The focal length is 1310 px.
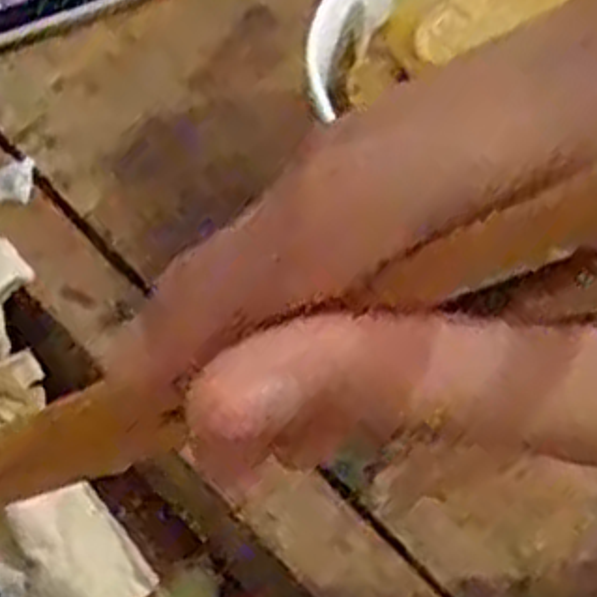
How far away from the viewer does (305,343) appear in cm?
16.3

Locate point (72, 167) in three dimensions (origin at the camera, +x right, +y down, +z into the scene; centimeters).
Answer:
(-6.9, -4.0, 40.2)

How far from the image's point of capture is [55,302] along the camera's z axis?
0.367 meters

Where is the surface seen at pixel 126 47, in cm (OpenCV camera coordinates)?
(-5.7, -8.2, 43.8)

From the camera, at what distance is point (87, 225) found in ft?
1.271

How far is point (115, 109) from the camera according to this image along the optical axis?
1.383ft

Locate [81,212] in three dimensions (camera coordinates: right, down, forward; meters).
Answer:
(-0.065, -0.026, 0.391)

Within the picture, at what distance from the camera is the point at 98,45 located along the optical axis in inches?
17.19

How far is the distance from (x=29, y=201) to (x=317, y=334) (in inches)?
9.60

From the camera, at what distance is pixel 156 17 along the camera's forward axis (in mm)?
448

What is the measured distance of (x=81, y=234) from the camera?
1.260 ft

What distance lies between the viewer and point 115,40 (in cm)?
44.0

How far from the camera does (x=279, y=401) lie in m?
0.161
